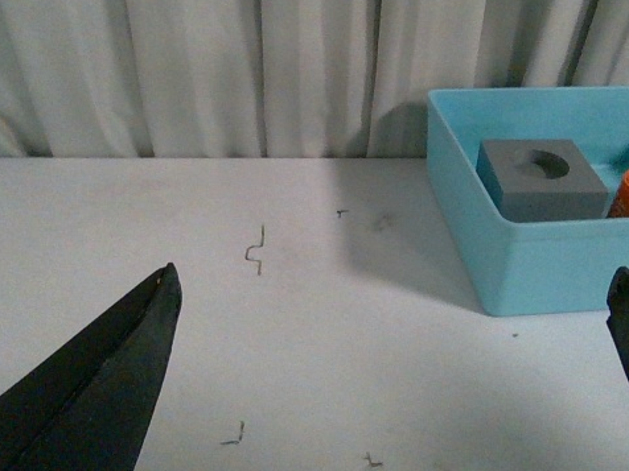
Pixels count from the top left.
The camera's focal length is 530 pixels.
<question>From the wrist camera view, is the blue box at (527, 267) on the gripper's left side? Return a boolean.</question>
<answer>false</answer>
<question>What direction, left or right, puts the gripper in line with the square-recess gray cube at (537, 180)?</question>
<answer>right</answer>
<question>How much more must the gripper move forward for its fingers to be level with the square-recess gray cube at (537, 180)? Spell it out.</question>
<answer>two hundred eighty-nine millimetres</answer>
<question>Report the distance the blue box at (527, 267) lies ahead of the fingertips along the gripper's heading. Spell it out.</question>
<answer>two hundred twenty-seven millimetres</answer>
